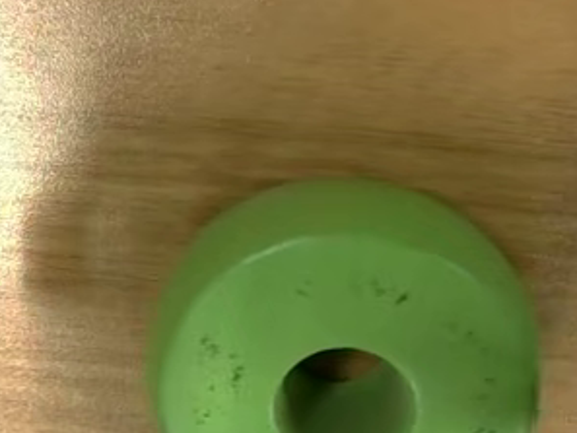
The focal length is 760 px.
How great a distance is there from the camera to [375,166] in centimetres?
10.7

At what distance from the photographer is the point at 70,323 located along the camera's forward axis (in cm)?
11.8

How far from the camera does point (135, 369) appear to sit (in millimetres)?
121

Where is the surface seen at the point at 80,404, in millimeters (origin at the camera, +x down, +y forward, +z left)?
(30, 123, 33)

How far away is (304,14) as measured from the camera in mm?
99

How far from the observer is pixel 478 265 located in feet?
0.31

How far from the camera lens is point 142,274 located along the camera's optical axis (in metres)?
0.11

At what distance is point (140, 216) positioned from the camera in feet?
0.36

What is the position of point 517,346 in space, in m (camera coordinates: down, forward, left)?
(0.016, 0.095, -0.028)

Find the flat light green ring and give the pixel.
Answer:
[228,412]

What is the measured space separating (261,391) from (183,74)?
43mm

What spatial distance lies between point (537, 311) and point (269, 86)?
0.05 m

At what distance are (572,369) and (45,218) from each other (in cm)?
8.2

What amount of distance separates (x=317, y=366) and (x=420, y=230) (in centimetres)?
3.1

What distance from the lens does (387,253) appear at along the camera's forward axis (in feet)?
0.29
